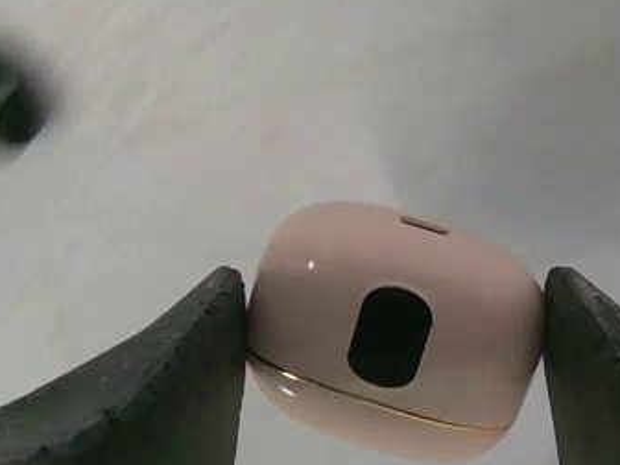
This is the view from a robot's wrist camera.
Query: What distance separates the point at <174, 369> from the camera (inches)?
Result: Around 3.9 in
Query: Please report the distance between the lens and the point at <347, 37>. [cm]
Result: Around 16.9 cm
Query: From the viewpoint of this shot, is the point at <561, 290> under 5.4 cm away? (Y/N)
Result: N
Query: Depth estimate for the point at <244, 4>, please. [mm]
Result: Around 168 mm
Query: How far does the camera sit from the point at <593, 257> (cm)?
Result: Around 18.9 cm
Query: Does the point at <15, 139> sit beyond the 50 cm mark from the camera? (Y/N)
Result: N
